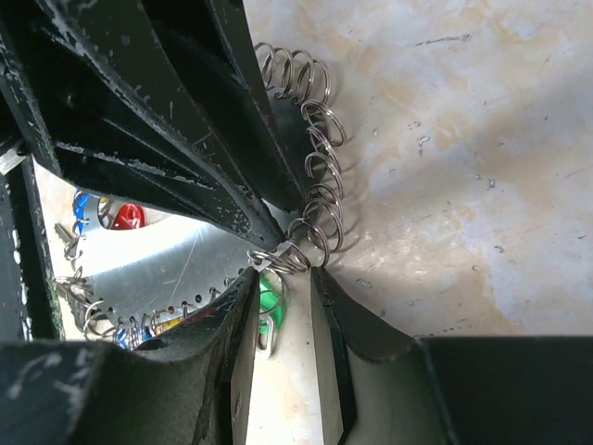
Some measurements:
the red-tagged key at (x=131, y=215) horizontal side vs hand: left
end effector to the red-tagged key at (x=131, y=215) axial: 0.056 m
